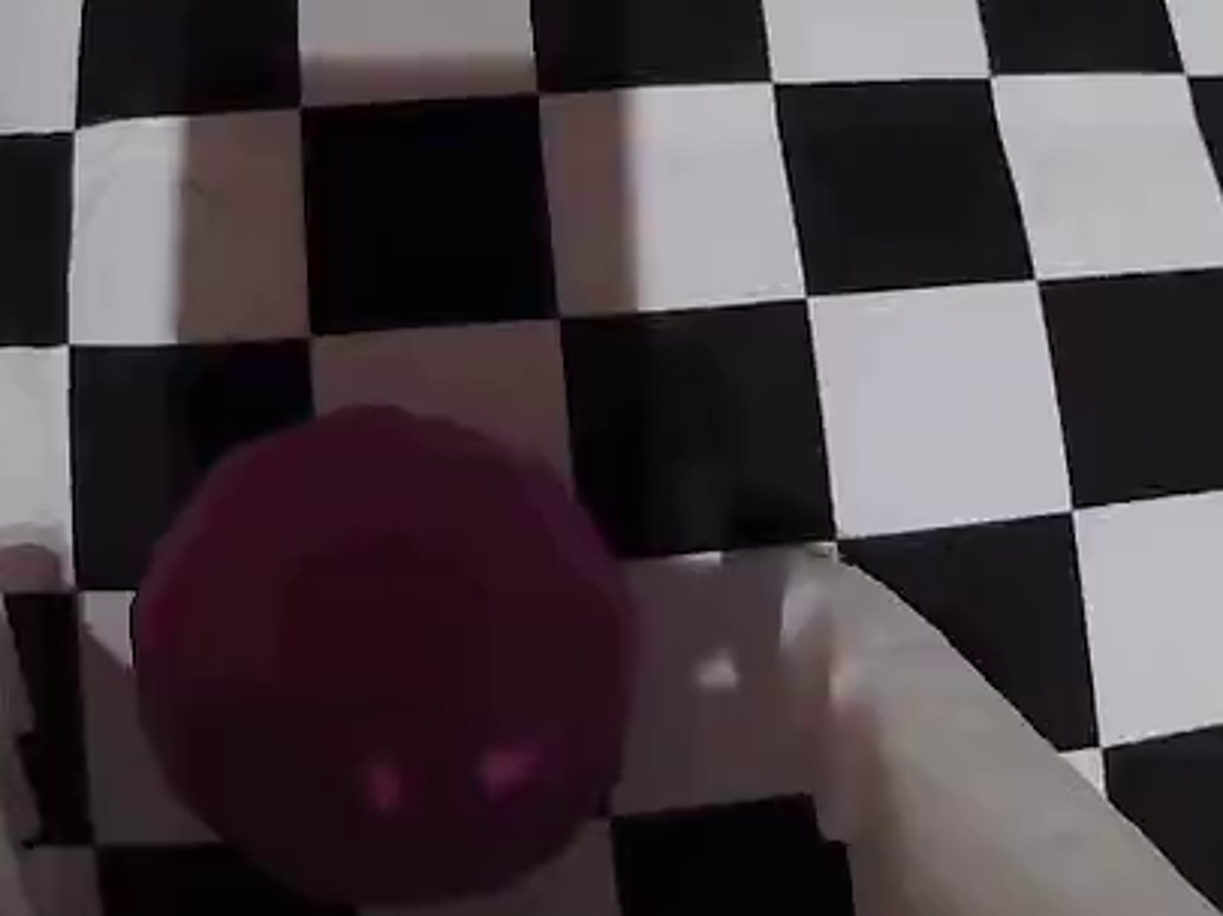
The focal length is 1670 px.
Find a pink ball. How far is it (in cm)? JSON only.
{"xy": [384, 613], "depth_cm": 9.9}
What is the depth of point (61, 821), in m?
0.119
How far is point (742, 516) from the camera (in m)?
0.131
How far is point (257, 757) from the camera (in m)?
0.098
